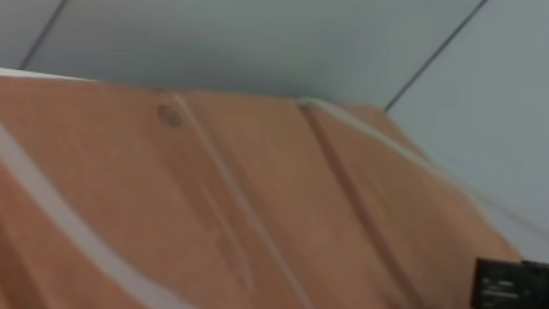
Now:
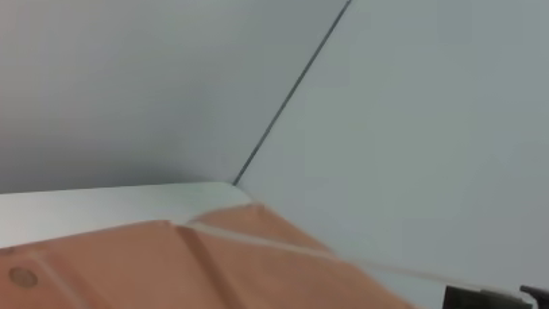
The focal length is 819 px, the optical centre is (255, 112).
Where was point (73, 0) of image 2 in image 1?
out of view
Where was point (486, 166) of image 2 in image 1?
out of view
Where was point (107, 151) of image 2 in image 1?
[263, 66]
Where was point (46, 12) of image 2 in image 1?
out of view
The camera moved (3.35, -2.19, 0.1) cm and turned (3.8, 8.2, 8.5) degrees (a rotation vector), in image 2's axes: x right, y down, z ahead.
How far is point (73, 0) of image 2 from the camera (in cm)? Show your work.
Match in image 1: out of view, so can't triangulate
Depth by eye ~ 66.4 cm
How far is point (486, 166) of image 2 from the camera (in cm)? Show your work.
Match in image 1: out of view, so can't triangulate
Depth by eye ~ 76.2 cm
